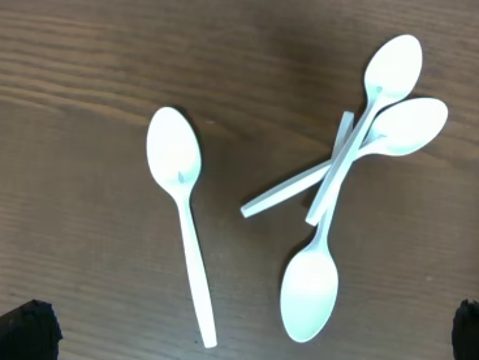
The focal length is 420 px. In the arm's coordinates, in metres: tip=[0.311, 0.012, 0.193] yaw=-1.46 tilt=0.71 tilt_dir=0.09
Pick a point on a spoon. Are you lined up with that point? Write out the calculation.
Spoon: pixel (173, 153)
Going straight down, the gripper lands at: (240, 300)
Error right in the picture ~ -0.049 m
Error up in the picture ~ 0.100 m
Picture right, in the arm's axes = (cos(yaw), sin(yaw)) = (cos(-1.46), sin(-1.46)) = (0.111, -0.994)
Picture up, in the arm's axes = (-sin(yaw), cos(yaw)) = (0.994, 0.111)
Move = error right * picture right + error up * picture up = -0.049 * (0.111, -0.994) + 0.100 * (0.994, 0.111) = (0.094, 0.060) m
Target = tip + move = (0.311, 0.012) + (0.094, 0.060) = (0.405, 0.072) m
Distance to move = sqrt(0.094**2 + 0.060**2) = 0.112 m
Lined up (within 0.02 m)? 0.112 >= 0.02, so no
